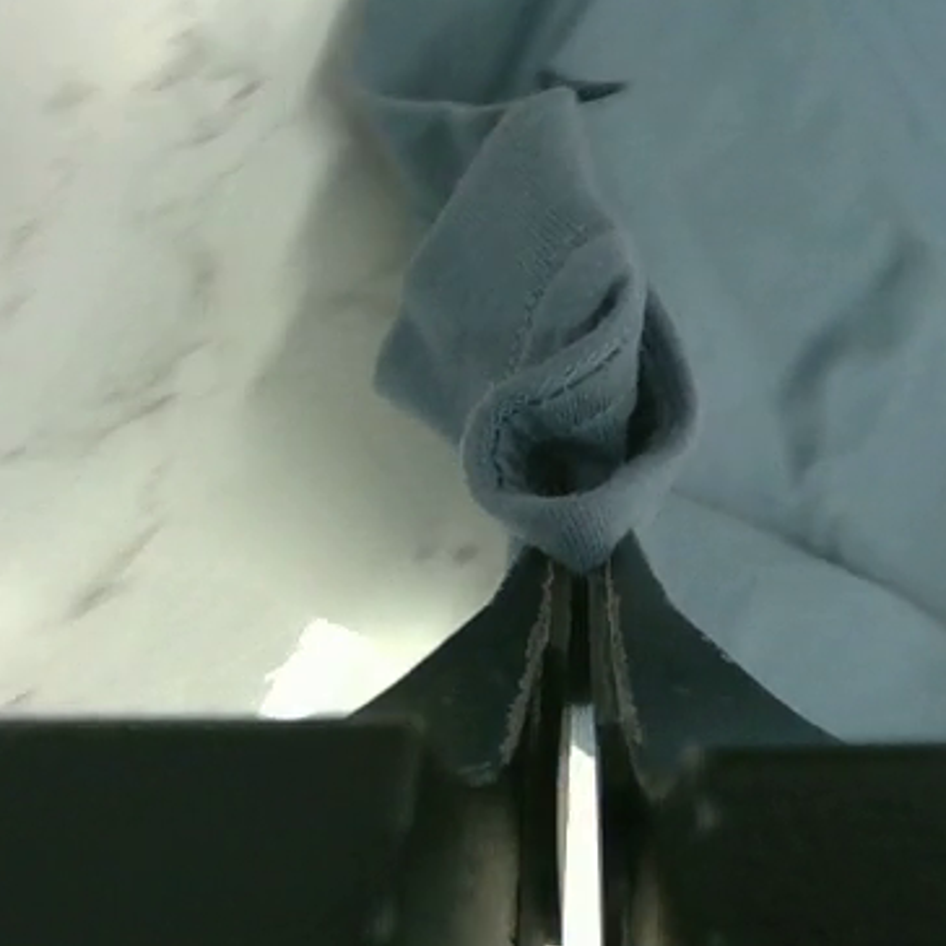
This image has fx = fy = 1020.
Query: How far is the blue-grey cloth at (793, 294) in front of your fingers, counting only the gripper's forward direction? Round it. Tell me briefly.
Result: 6 inches in the pointing direction.
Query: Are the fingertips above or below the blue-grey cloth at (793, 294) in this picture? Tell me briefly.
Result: The fingertips appear below the blue-grey cloth at (793, 294) in the picture.
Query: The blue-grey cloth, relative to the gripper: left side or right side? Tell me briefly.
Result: Pretty sure it's right.
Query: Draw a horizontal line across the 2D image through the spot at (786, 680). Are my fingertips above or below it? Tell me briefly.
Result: In the 2D image, the fingertips are above the spot at (786, 680).
